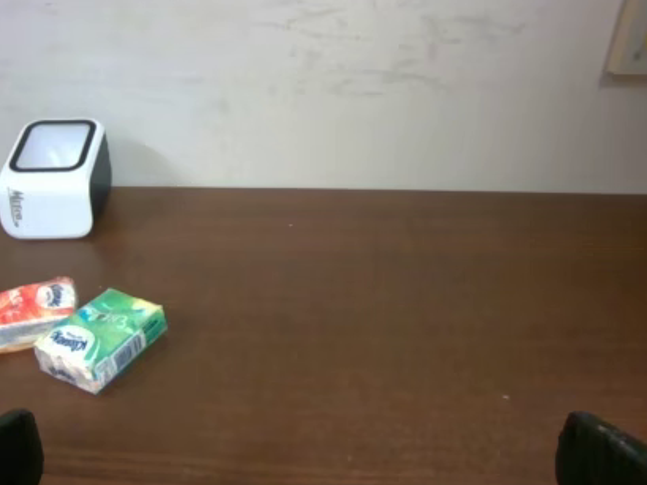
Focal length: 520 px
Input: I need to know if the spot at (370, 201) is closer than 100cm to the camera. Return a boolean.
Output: True
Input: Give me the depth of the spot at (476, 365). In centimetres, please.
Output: Approximately 36.4cm.
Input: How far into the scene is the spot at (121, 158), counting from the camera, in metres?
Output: Around 0.607m.
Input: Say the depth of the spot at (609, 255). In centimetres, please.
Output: I'd say 51.4cm.
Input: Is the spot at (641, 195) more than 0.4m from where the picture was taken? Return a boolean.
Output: True
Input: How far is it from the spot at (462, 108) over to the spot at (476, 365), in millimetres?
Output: Best guess: 336mm.
